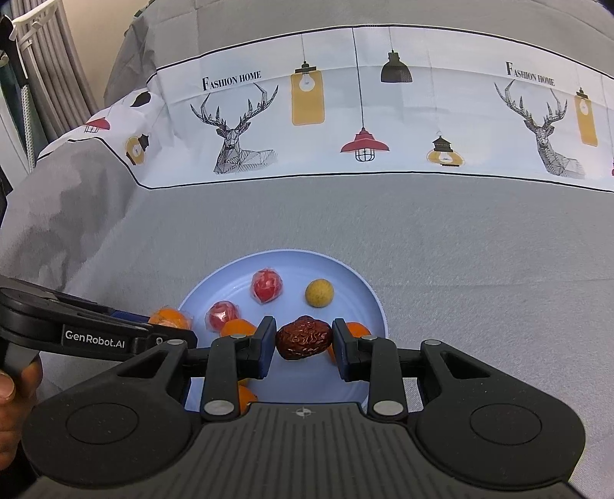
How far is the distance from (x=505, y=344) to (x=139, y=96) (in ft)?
2.623

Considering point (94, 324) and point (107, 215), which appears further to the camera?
point (107, 215)

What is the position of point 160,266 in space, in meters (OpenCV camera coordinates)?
(-0.190, 0.012, 0.349)

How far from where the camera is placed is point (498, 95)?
381 mm

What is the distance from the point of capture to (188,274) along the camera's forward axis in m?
0.332

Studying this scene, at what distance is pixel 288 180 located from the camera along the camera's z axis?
17.31 inches

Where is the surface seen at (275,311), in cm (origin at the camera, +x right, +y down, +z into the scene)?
(-2.8, 5.3, 27.5)

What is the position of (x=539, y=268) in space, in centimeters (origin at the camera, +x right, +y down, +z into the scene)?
(27.1, 1.2, 24.9)

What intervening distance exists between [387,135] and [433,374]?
1.501 ft

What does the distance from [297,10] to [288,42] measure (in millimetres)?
74

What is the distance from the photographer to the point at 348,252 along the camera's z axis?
0.318 meters

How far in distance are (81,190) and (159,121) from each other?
25.7cm

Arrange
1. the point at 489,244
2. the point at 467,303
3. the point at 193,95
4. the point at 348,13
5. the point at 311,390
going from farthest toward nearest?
the point at 193,95
the point at 348,13
the point at 489,244
the point at 467,303
the point at 311,390

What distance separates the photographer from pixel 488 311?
9.14 inches

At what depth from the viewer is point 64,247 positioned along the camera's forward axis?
0.338 m

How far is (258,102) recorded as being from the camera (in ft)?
1.631

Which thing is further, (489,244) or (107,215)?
(107,215)

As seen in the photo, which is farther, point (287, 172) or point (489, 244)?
point (287, 172)

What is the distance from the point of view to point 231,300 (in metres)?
0.291

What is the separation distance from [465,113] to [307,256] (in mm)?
400

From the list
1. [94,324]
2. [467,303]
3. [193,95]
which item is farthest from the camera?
[193,95]

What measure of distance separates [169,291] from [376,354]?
0.295m

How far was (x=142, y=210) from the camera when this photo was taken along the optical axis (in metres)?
0.458
